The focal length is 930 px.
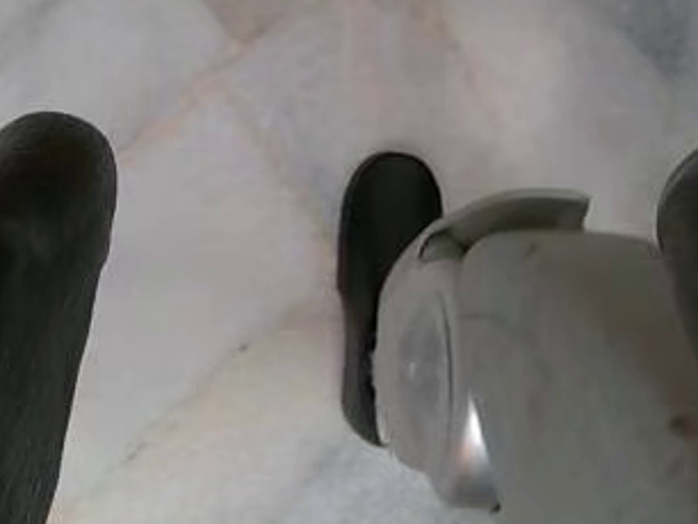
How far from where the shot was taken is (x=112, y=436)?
0.625 meters

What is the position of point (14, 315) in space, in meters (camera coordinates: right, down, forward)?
(-0.026, 0.004, 0.071)

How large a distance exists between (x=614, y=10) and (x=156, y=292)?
37.4 centimetres

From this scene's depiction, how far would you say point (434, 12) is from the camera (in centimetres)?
62.2

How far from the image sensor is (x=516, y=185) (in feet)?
2.122

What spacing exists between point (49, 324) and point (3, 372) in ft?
0.037

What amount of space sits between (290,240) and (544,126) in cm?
19.4

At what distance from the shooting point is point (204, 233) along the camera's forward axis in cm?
61.8

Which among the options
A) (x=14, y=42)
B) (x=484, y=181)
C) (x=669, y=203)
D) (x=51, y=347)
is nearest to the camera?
(x=51, y=347)

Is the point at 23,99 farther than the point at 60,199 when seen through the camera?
Yes

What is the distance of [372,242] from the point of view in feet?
2.012

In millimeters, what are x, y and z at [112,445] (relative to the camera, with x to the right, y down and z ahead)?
(-156, 120, 626)

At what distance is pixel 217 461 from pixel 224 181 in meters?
0.188

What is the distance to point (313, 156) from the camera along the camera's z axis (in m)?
0.622

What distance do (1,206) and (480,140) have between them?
1.897 ft

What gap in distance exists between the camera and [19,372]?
0.071 m

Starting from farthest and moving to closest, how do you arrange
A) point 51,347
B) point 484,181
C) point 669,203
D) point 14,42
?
point 484,181, point 14,42, point 669,203, point 51,347

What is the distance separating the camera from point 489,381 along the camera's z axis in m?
0.216

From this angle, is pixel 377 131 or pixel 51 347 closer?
pixel 51 347

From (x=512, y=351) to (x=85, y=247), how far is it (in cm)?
13.1

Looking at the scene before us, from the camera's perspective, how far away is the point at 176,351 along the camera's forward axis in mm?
624

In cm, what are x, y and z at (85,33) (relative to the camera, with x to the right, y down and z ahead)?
(-17.3, -15.0, 59.0)

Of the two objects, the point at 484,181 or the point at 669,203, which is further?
the point at 484,181
